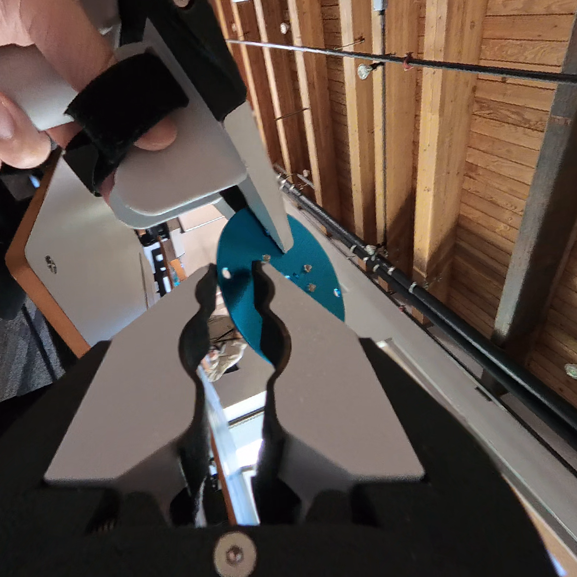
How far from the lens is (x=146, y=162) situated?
13.4cm

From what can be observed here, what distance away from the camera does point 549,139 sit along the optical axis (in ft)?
7.70

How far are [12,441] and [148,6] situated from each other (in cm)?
13.4

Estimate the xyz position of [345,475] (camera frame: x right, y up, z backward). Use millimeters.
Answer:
(9, -32, -65)

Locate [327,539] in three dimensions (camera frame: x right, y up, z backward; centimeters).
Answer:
(0.5, -3.5, -5.2)

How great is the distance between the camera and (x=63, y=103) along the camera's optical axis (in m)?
0.13

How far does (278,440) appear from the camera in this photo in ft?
0.23

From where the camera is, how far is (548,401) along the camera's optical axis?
2.99 m

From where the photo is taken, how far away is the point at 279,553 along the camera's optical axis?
0.05 meters

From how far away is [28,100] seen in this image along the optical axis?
12.2 centimetres

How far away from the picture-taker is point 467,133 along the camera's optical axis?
331.5cm

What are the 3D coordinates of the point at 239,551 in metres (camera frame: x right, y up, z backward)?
(-0.008, -0.037, -0.051)

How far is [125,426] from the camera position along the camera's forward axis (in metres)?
0.07
